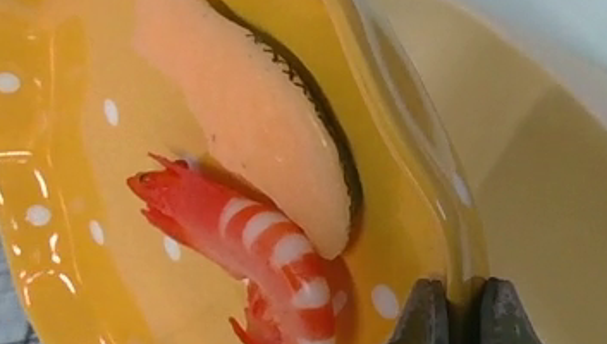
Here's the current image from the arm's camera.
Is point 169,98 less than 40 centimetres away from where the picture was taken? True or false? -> true
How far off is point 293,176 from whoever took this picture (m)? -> 0.15 metres
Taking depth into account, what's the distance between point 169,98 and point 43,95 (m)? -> 0.06 metres
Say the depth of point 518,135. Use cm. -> 20 centimetres
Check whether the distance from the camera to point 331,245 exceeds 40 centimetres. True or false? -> false
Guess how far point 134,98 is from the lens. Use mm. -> 217 millimetres
